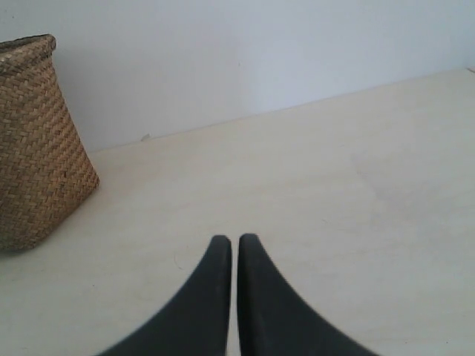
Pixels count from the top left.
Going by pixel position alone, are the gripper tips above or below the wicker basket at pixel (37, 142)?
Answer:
below
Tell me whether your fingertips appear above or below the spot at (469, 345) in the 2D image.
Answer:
above
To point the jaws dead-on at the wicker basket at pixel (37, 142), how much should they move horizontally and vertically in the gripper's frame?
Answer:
0.250m left and 0.069m down
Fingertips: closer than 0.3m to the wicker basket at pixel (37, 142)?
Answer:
nope
